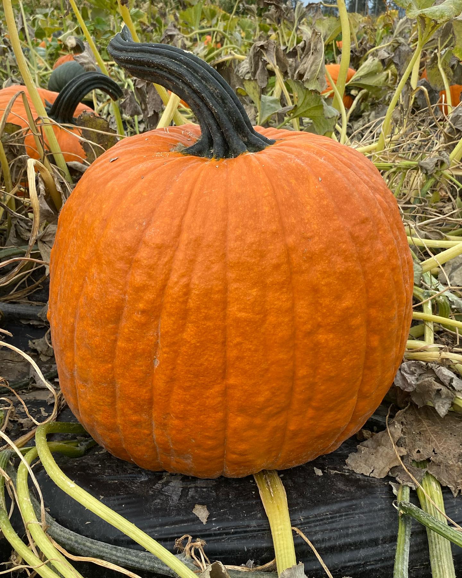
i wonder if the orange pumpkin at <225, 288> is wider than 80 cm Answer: No
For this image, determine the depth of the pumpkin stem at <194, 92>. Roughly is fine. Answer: 77 cm
